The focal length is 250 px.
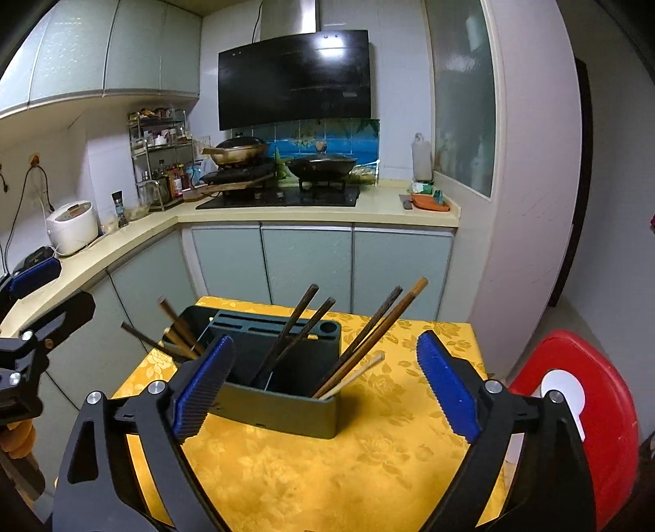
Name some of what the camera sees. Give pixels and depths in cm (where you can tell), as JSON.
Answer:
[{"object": "spice rack", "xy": [162, 160], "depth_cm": 111.3}, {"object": "red plastic stool", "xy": [594, 413]}, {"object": "white rice cooker", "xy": [74, 227]}, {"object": "kitchen counter", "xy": [287, 215], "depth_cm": 91.9}, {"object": "black wok", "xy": [321, 166], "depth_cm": 95.8}]

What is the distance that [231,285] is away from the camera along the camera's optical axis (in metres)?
1.132

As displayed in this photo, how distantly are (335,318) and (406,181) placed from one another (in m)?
1.065

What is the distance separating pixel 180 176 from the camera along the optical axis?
4.046 ft

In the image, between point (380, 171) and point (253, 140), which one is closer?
point (253, 140)

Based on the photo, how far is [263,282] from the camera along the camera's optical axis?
3.567 ft

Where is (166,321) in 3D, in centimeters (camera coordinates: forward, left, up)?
(97.3, 73.0, -24.4)

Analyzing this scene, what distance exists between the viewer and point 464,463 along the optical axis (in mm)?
44

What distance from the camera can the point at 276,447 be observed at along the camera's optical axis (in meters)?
0.277

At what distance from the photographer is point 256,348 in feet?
0.884

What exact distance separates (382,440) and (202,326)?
0.297 m

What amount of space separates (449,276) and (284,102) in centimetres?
113.6

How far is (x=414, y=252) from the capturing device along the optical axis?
35.37 inches

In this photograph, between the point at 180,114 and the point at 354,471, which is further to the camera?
the point at 180,114

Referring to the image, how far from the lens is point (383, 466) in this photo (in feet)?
0.800

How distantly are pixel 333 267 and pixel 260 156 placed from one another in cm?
65.3

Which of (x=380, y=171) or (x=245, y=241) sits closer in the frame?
(x=245, y=241)

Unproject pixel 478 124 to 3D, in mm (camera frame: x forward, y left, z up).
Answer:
(563, -463, 434)
